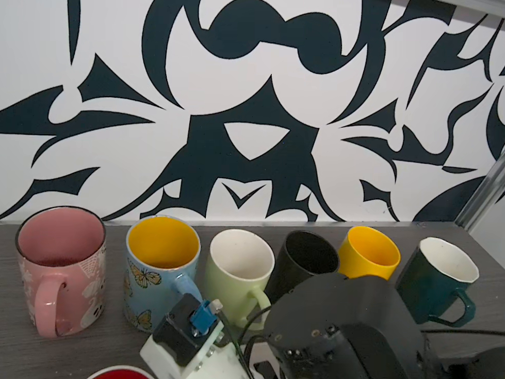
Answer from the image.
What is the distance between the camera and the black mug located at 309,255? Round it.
52 centimetres from the camera.
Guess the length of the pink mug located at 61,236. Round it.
It measures roughly 14 centimetres.
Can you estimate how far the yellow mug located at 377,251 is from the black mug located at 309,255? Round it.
Somewhere around 12 centimetres.
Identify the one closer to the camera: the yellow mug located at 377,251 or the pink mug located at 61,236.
The pink mug is nearer.
